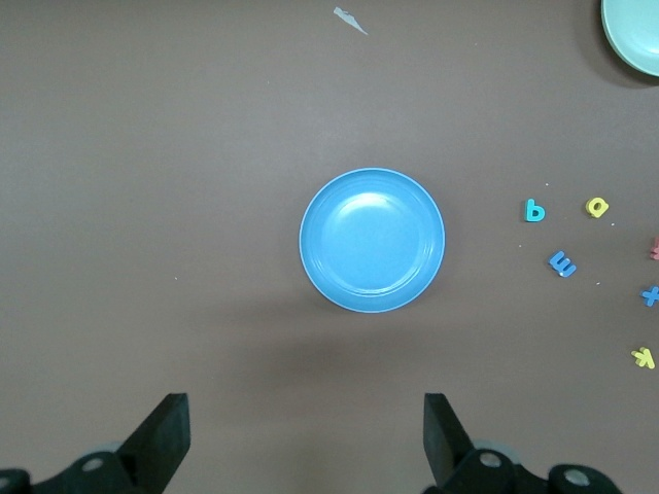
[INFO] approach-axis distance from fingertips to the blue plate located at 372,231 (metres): 0.40
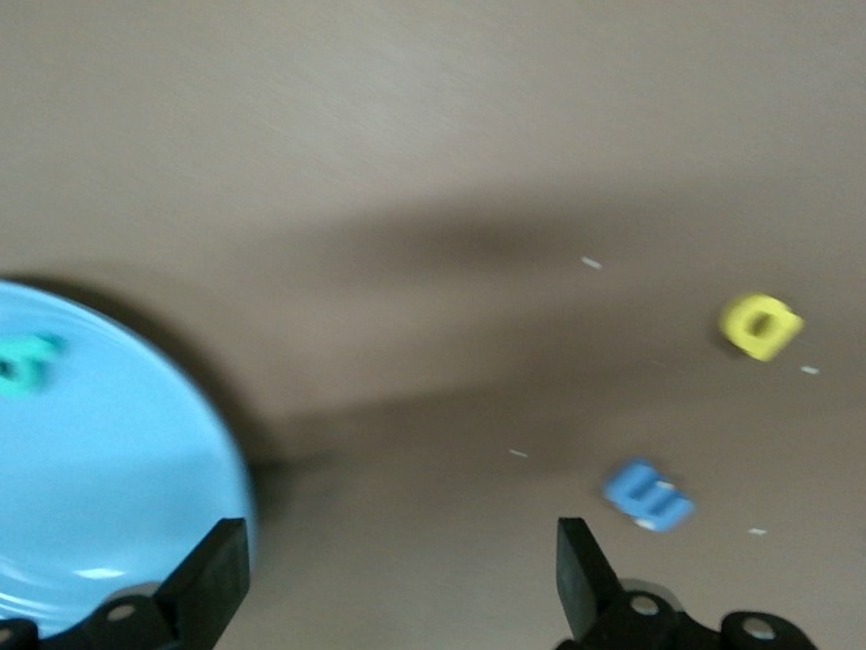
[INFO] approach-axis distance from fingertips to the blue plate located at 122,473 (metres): 0.07
